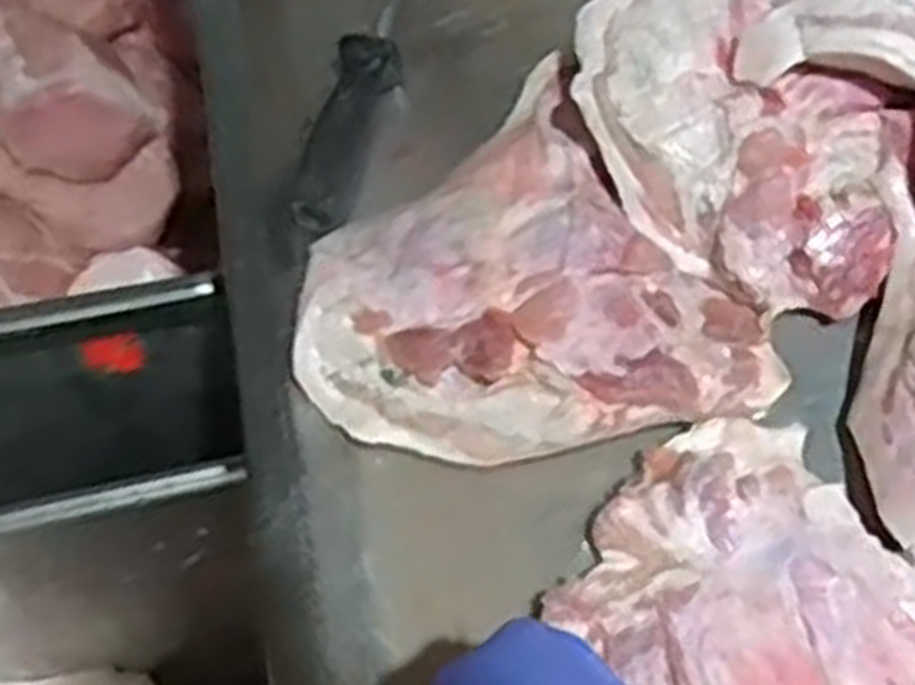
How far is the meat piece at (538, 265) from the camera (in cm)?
65.0
